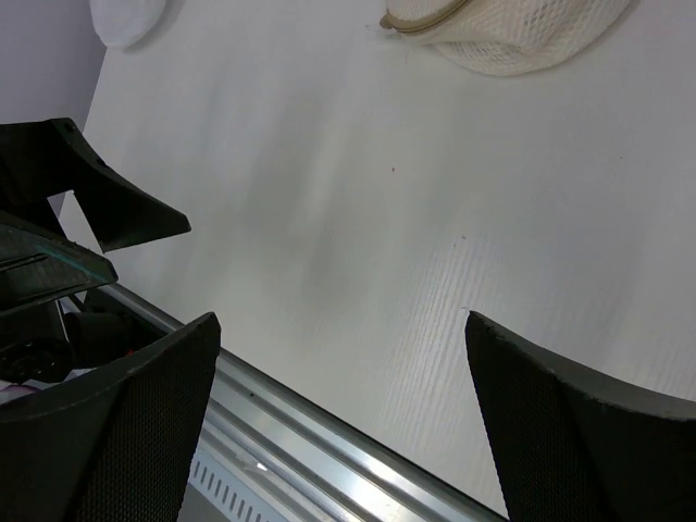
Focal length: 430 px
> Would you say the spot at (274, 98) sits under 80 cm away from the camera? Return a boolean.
True
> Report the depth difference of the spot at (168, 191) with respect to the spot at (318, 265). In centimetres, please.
Approximately 13.1 cm.
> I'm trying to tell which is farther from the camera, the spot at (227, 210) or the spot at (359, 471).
The spot at (227, 210).
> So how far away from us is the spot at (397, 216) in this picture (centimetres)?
Approximately 33.6 cm.
